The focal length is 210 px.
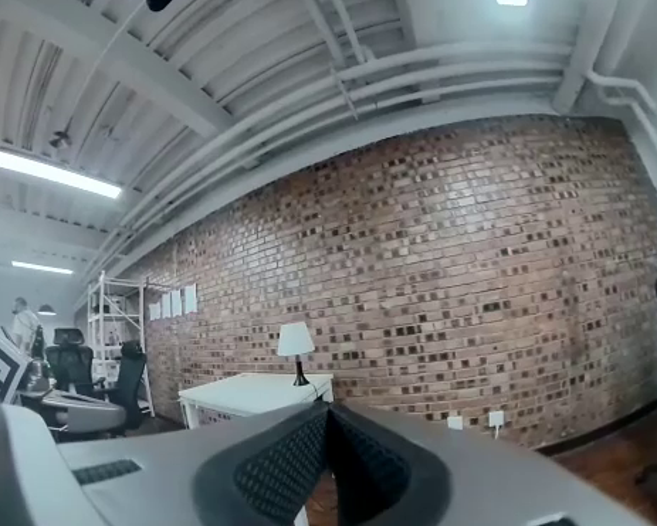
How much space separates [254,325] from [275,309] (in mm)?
235

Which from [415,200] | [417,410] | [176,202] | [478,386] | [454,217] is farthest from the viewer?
[176,202]

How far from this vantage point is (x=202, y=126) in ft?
4.437

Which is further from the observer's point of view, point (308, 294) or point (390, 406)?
point (308, 294)

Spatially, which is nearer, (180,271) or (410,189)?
(410,189)

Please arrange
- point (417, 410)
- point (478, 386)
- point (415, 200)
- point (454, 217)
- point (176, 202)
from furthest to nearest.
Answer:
1. point (176, 202)
2. point (415, 200)
3. point (454, 217)
4. point (417, 410)
5. point (478, 386)

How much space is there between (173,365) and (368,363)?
2106 mm

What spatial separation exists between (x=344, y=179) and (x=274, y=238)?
0.682m

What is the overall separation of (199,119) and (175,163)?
912 millimetres

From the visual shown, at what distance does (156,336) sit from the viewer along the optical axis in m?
2.070

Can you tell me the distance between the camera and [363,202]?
55.69 inches

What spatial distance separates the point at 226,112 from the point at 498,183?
206.1 cm

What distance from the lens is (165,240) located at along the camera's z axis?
7.666ft

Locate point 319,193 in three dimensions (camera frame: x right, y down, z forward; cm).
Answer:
(-6.3, -51.6, 156.3)

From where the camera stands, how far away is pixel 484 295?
1012mm

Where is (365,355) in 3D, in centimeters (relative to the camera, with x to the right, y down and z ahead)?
(22.3, 55.0, 118.7)

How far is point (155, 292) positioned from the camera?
2228 millimetres

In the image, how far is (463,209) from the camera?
1.158 meters

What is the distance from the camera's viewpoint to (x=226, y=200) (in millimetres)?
1956

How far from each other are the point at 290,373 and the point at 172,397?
1.722m

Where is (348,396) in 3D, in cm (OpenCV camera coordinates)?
(12.4, 82.4, 116.0)

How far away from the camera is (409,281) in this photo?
3.914 feet

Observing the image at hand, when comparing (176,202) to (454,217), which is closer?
(454,217)
